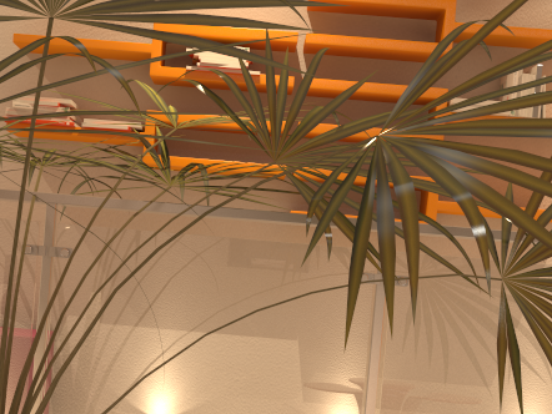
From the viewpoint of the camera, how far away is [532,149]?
476 cm

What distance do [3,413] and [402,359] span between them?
3.92 feet

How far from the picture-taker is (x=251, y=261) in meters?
3.28

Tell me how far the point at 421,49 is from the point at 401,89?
18cm

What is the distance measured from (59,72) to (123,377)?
1.88 metres

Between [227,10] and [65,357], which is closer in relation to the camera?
[65,357]

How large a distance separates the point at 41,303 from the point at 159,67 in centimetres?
152

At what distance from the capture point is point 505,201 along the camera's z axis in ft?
5.53

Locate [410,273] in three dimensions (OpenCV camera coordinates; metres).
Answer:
(0.19, 0.10, 1.59)

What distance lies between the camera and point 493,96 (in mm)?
1984

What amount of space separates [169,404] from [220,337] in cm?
25

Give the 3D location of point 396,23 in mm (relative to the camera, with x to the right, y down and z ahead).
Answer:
(500, -765, 4772)

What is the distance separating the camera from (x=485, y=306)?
3.29 meters

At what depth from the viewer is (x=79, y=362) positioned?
325 cm

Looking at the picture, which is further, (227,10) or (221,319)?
(227,10)

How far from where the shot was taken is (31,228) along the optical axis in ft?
10.7

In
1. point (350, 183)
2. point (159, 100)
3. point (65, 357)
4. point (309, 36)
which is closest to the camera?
point (350, 183)

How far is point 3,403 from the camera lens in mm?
2757

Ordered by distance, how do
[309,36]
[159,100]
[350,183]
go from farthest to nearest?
1. [309,36]
2. [159,100]
3. [350,183]

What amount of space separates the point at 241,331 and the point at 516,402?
32.9 inches

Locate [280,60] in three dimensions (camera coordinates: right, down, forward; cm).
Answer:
(1, -61, 475)

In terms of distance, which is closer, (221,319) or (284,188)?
(221,319)

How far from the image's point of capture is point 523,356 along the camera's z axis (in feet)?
10.8
